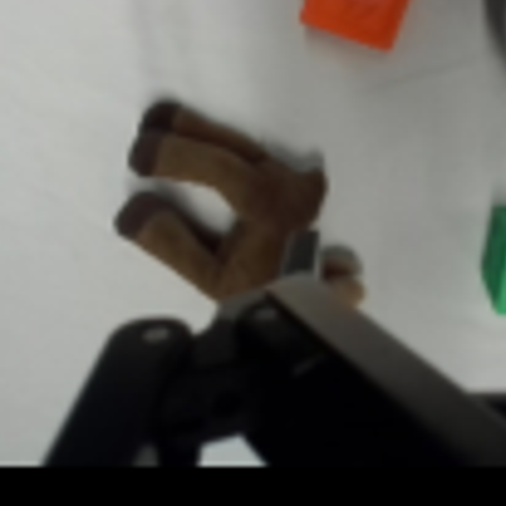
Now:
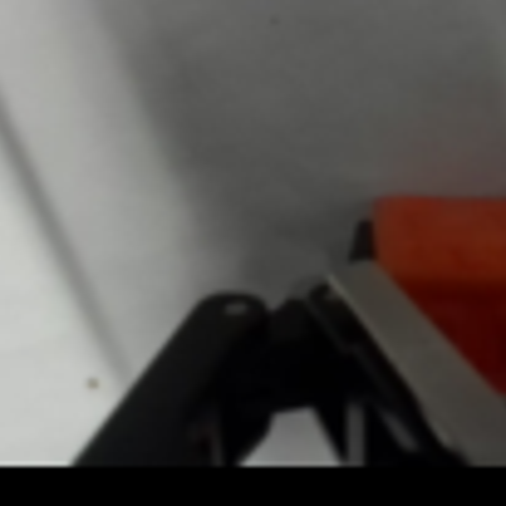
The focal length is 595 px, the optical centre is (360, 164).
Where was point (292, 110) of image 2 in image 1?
out of view
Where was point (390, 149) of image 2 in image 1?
out of view
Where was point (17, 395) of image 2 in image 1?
out of view
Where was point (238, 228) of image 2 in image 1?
out of view
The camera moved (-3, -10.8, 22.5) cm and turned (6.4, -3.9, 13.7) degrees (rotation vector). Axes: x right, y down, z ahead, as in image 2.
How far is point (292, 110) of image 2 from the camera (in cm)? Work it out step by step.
In image 1: out of view, so can't triangulate
Depth by eye ≈ 15.4 cm
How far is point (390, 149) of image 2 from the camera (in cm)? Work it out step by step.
In image 1: out of view, so can't triangulate
Depth by eye ≈ 15.6 cm
